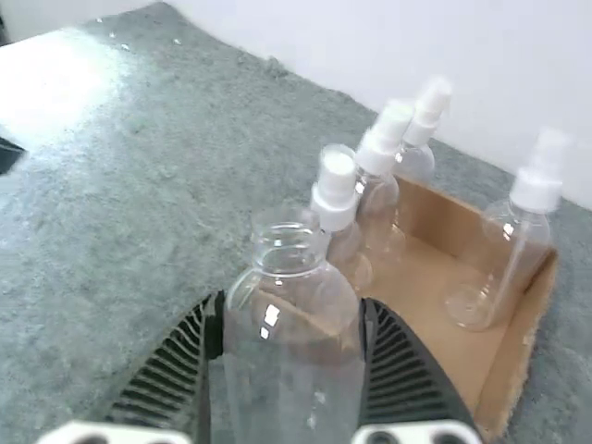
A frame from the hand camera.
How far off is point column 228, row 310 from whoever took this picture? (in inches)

Roughly 5.0 inches

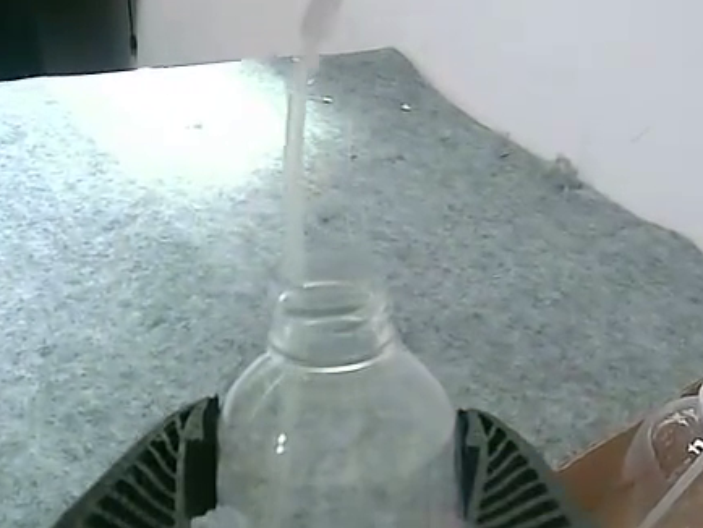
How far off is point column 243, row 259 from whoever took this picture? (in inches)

Roughly 14.8 inches

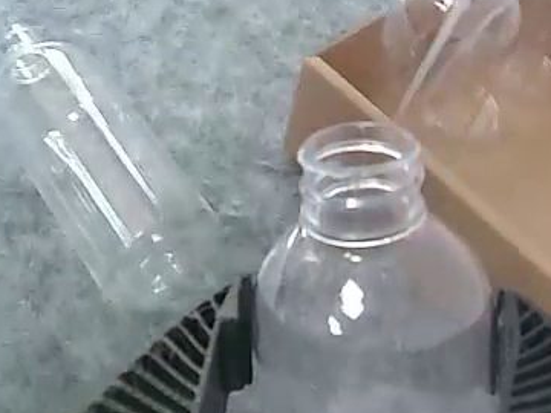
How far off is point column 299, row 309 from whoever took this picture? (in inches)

Roughly 4.8 inches

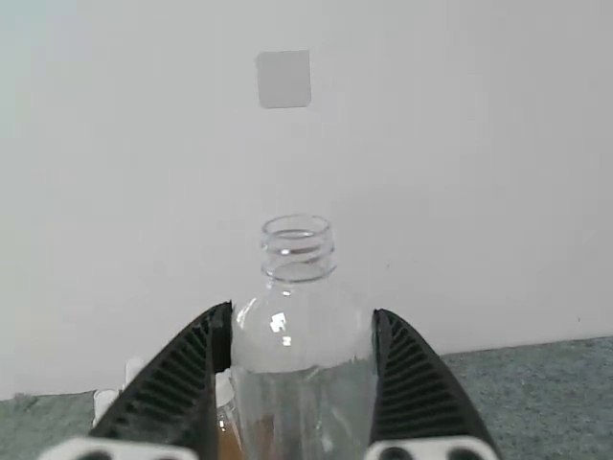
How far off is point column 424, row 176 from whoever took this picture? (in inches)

Roughly 21.7 inches

